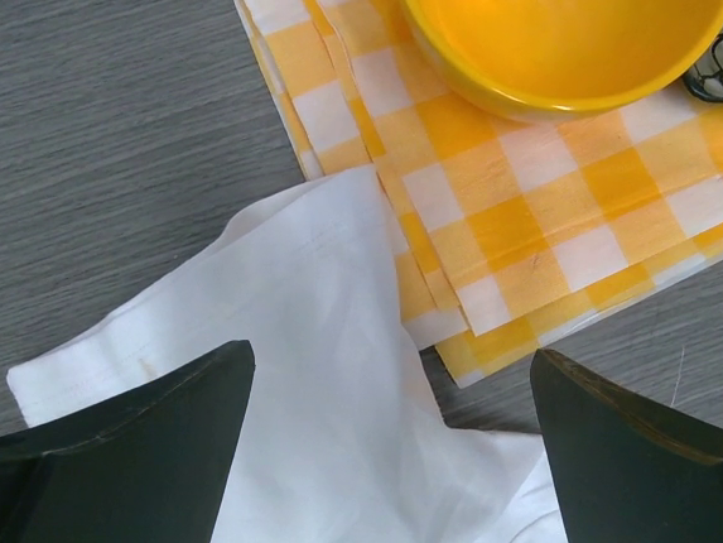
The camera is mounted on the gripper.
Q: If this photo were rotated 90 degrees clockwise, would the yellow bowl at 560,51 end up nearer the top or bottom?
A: bottom
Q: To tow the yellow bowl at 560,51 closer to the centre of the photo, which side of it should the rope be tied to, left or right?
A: left
